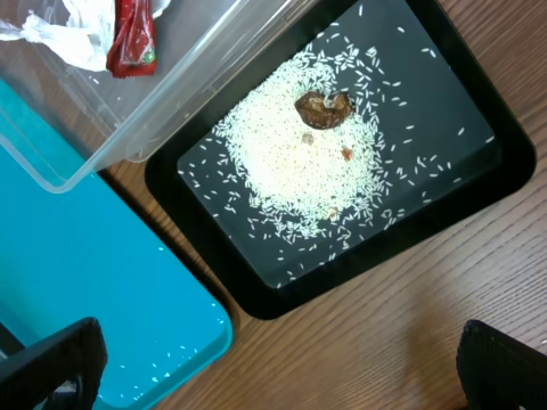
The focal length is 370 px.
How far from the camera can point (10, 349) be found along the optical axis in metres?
0.51

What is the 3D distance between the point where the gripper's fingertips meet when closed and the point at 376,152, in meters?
0.24

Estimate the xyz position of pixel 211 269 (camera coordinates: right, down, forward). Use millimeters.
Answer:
(-60, 63, 361)

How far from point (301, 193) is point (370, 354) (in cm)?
18.4

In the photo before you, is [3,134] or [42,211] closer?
[3,134]

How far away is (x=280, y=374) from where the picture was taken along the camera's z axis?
419 millimetres

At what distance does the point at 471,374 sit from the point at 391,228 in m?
0.24

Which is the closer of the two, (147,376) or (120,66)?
(120,66)

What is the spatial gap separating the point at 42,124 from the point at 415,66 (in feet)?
1.20

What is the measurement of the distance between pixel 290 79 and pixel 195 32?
0.09 metres

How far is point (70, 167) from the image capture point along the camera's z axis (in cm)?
40.3

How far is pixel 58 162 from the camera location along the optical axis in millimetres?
405

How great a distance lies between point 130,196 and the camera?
39.9cm

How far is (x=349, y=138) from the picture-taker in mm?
309

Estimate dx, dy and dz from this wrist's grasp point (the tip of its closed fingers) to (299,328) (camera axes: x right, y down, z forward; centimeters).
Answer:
(2.6, 9.7, 29.7)

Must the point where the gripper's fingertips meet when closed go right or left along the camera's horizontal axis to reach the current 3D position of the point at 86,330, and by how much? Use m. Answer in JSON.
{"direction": "left", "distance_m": 0.046}

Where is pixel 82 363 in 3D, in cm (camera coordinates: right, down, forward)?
(-4.4, 3.7, 8.6)

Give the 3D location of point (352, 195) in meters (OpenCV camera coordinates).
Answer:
(0.070, -0.009, 0.325)

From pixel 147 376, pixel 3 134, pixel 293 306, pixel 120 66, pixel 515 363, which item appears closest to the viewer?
pixel 515 363

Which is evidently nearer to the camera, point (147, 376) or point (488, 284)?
point (488, 284)

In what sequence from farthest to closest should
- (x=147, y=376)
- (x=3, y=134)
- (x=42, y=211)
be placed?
1. (x=147, y=376)
2. (x=42, y=211)
3. (x=3, y=134)

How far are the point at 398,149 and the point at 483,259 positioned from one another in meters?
0.12

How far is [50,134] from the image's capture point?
0.40 meters

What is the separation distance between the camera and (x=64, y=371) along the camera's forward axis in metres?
0.08

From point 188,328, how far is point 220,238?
0.434 feet

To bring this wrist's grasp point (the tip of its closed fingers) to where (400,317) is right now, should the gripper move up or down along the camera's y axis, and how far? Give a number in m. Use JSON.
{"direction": "down", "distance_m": 0.073}

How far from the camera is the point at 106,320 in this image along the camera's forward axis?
0.47 m
